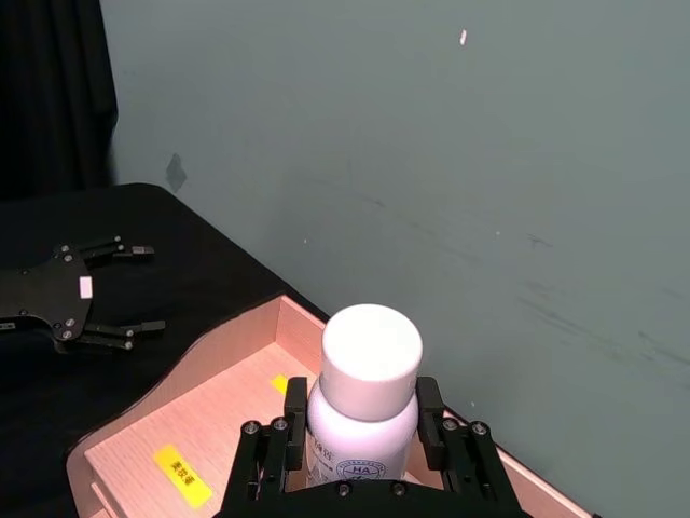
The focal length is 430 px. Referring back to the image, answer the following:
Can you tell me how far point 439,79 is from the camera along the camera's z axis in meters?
0.394

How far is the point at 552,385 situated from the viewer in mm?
409

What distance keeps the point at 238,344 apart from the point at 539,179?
11.54 inches

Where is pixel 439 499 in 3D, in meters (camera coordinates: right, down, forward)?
(0.023, 0.058, 0.102)

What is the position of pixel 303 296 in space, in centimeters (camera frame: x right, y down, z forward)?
(-5.7, 5.4, 62.4)

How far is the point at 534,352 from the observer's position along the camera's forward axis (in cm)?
41.1

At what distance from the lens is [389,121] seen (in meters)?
0.443

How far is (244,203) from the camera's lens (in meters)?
0.659

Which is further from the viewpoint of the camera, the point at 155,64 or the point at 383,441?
the point at 155,64

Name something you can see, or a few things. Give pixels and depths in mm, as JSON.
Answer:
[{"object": "dark curtain", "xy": [54, 97], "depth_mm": 778}]

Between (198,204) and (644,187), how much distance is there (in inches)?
25.48

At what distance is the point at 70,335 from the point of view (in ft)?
1.019

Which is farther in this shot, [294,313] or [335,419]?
[294,313]

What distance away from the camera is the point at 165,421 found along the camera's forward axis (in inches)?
12.20

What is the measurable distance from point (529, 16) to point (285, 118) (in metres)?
0.308

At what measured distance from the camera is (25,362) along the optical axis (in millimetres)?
424

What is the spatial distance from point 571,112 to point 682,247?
12.9cm
